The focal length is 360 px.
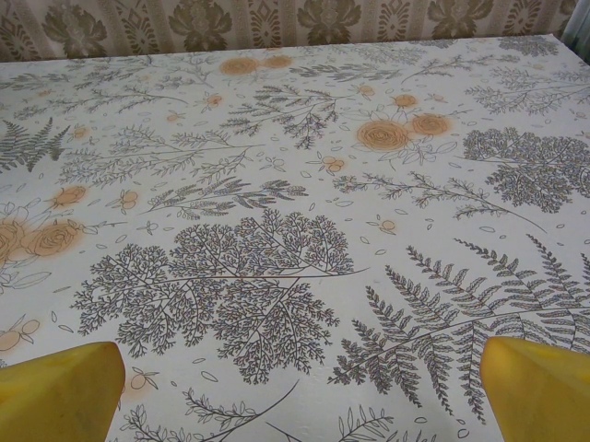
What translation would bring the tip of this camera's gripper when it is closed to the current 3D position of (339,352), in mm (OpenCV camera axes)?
(19, 27, 78)

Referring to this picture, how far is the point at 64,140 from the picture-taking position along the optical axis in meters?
0.30

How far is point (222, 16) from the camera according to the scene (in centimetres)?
38.8

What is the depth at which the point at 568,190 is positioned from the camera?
23.5 cm

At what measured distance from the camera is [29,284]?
0.20 meters

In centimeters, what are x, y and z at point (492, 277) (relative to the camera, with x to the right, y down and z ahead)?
(10.6, 3.1, 19.5)

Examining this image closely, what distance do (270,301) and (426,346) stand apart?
0.08m

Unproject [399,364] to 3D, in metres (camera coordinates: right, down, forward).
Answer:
(0.047, 0.067, 0.166)

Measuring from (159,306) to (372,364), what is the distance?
0.373ft

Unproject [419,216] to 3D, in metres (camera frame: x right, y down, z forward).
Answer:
(0.077, -0.002, 0.226)

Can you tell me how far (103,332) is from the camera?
7.22 inches

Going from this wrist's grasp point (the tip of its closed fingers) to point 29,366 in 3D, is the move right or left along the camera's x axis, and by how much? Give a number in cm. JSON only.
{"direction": "left", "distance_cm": 5.9}

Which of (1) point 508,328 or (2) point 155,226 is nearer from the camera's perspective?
(1) point 508,328

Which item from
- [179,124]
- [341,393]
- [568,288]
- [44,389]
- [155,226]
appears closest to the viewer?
[44,389]

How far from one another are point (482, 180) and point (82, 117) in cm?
33.7

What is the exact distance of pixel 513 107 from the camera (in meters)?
0.30

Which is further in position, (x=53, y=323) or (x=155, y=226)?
(x=155, y=226)

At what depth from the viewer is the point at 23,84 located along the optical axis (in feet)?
1.21

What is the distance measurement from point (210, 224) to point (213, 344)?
0.08 meters

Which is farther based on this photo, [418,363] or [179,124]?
[179,124]

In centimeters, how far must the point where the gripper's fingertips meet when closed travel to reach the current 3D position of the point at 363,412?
8.1

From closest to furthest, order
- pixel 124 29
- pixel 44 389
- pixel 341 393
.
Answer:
1. pixel 44 389
2. pixel 341 393
3. pixel 124 29

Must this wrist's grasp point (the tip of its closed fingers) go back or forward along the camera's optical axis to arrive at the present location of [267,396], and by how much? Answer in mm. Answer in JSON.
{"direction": "forward", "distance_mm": 67}

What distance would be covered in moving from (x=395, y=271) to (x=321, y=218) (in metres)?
0.06

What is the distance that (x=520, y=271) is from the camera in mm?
196

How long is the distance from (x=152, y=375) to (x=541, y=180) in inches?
10.47

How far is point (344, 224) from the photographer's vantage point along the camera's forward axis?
0.736 feet
